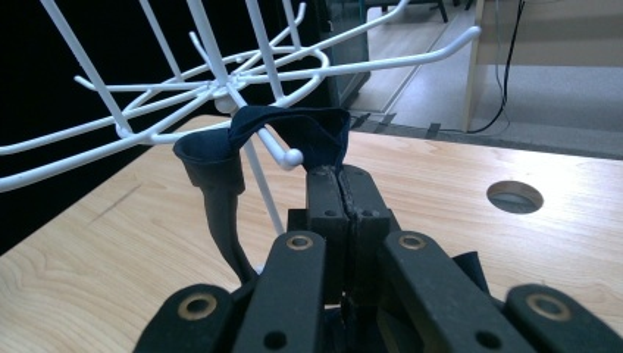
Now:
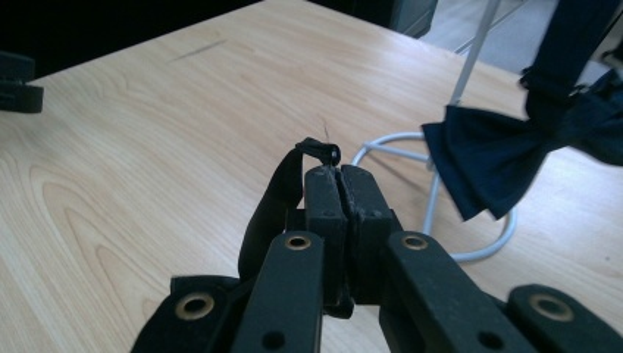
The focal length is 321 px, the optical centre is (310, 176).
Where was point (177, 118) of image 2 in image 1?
[88, 289]
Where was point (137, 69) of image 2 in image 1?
[57, 243]
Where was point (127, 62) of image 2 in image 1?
[48, 237]
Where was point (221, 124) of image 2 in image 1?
[129, 283]
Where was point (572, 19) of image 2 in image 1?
moved
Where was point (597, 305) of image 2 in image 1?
out of view
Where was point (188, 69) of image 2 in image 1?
[104, 228]
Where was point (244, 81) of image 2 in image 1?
[154, 226]
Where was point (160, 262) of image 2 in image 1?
out of view
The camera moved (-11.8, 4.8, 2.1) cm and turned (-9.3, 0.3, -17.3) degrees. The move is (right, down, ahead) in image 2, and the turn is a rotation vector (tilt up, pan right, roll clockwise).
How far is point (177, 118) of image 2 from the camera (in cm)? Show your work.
Match in image 1: (88, 289)
Lens distortion: small
Corrected for the turn = (88, 289) rotated by (9.3, -0.3, 17.3) degrees = (76, 166)
Parallax in x = 76 - 177 = -101 px
Pixels from centre = 76 - 310 = -234 px
Depth = (focal length * move right - pixels from centre * move ahead) / parallax = (321 * (-11.8) - (-234) * 2.1) / (-101) = (-3787.8 - (-491.4)) / (-101) = -3296.4 / (-101) = 32.6 cm
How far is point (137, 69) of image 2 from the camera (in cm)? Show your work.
Match in image 1: (57, 243)
Lens distortion: small
Corrected for the turn = (57, 243) rotated by (9.3, -0.3, 17.3) degrees = (54, 113)
Parallax in x = 54 - 137 = -83 px
Pixels from centre = 54 - 310 = -256 px
Depth = (focal length * move right - pixels from centre * move ahead) / parallax = (321 * (-11.8) - (-256) * 2.1) / (-83) = (-3787.8 - (-537.6)) / (-83) = -3250.2 / (-83) = 39.2 cm
